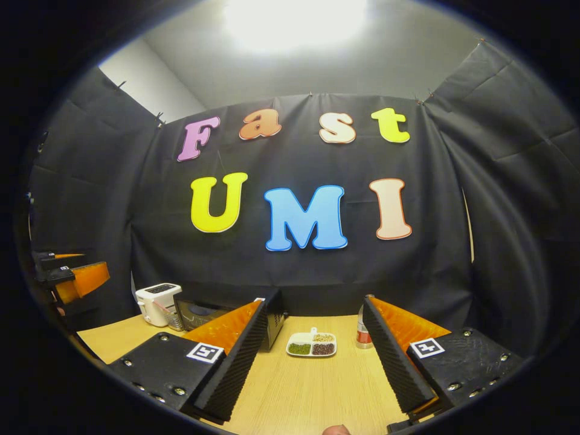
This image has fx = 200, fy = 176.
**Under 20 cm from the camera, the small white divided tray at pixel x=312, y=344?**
No.

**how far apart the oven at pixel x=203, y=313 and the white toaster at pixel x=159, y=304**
24.0 cm.

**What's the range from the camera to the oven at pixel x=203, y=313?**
49.7 cm.

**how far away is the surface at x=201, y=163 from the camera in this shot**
92.8 cm.

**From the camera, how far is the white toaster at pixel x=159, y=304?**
54.4 cm.

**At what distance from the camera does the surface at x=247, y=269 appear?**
79.7 cm.

